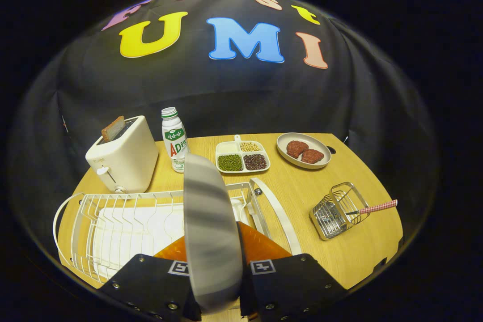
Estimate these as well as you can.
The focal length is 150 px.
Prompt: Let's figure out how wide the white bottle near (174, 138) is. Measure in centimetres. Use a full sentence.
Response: The true width of the white bottle near (174, 138) is 5 centimetres.

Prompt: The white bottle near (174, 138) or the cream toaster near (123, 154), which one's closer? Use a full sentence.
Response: Checking the cream toaster near (123, 154) against the white bottle near (174, 138), the one with less depth is the cream toaster.

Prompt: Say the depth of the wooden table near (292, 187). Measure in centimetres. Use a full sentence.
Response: The z-distance from the camera to the wooden table near (292, 187) is 33 centimetres.

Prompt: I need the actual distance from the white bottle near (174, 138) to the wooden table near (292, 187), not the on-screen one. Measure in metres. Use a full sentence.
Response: The distance separating the white bottle near (174, 138) and the wooden table near (292, 187) is roughly 0.31 metres.

